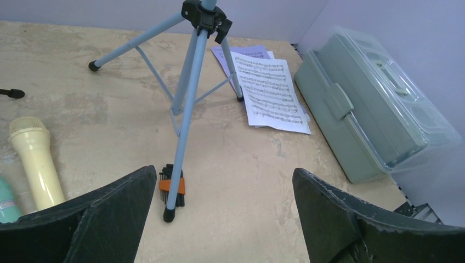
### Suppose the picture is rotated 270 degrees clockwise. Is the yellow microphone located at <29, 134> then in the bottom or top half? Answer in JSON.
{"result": "bottom"}

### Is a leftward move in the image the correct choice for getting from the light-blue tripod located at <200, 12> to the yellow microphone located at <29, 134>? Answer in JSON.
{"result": "yes"}

